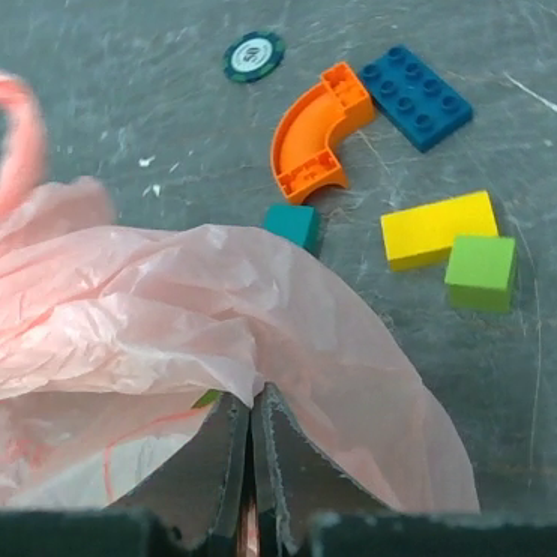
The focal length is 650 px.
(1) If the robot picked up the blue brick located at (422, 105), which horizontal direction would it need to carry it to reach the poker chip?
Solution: left
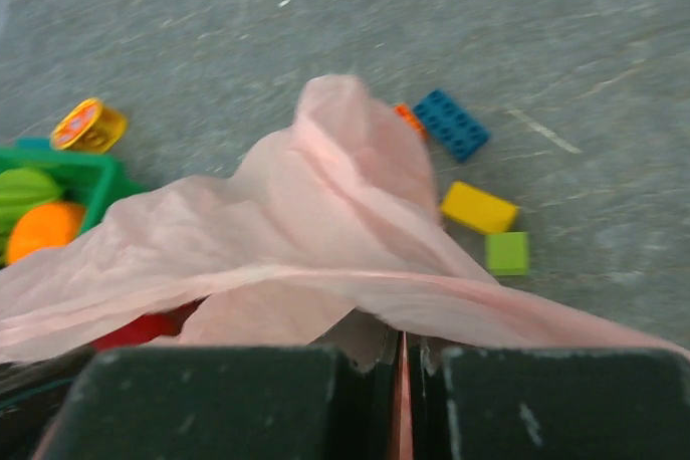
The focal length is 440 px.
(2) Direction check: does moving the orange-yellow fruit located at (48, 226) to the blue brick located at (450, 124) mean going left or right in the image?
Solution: right
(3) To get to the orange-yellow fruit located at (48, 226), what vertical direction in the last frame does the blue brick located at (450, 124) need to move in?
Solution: down
